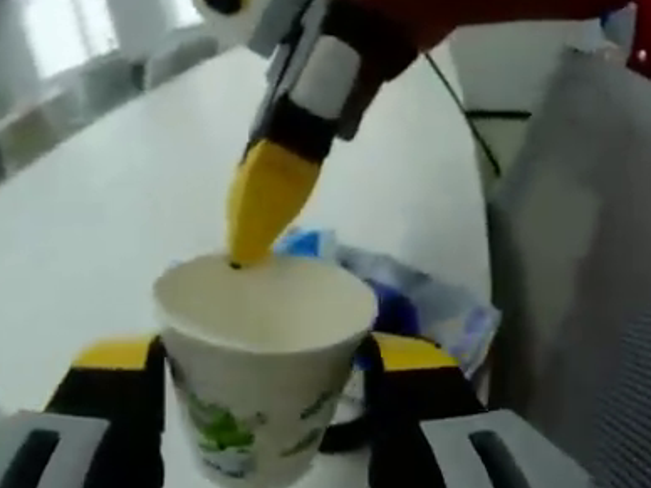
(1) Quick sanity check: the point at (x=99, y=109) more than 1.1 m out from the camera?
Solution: Yes
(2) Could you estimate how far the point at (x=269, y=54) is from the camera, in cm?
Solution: 18.8 cm
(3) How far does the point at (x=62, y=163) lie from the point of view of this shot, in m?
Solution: 0.741 m
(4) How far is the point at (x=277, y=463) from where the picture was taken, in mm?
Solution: 104 mm
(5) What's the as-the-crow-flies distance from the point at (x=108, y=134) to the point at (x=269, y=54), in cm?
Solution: 90.3 cm
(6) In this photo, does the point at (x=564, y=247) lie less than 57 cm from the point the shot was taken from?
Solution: Yes
